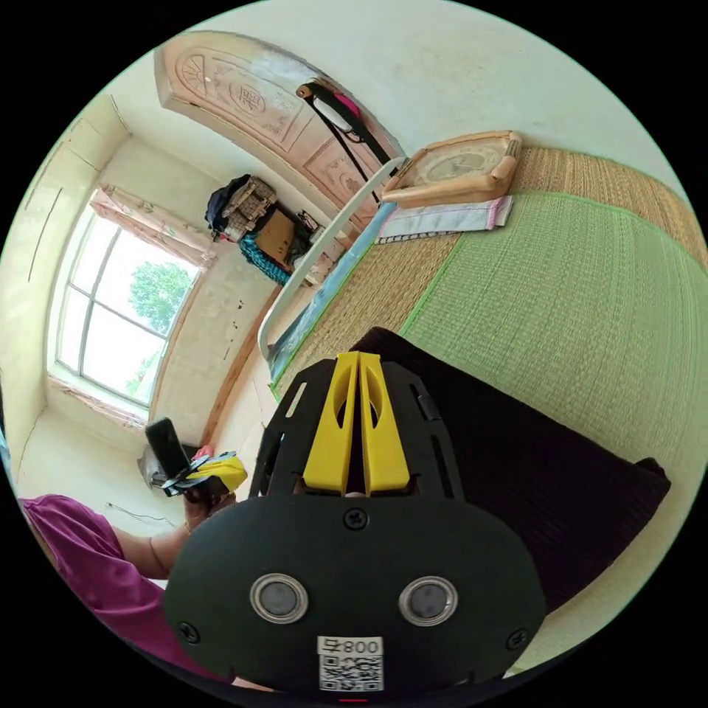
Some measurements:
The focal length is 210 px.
- Could you tell me how far apart the spot at pixel column 460, row 262 and the spot at pixel column 223, row 344 really are (inches)?
= 119.8
- I'm checking: the spot at pixel column 223, row 344 further than 50 in from the camera? True or false?
= true
- Is the spot at pixel column 460, row 262 nearer to the camera than the spot at pixel column 414, row 199, or the other way round?
= spot at pixel column 460, row 262
- Distance of the spot at pixel column 485, row 290 from the lens (inches)?
= 13.3
- How far does the spot at pixel column 237, row 512 lie from the point of view of this shot (inches)?
= 1.7
- Estimate the camera's range to the spot at pixel column 237, row 409. Report lengths in inches.
= 100.1
- Looking at this photo, what's the depth of the spot at pixel column 257, row 226 (inches)?
= 64.9
- Kindly provide the distance between the spot at pixel column 257, row 226 and the spot at pixel column 237, row 512. Report lengths in inches.
= 90.5
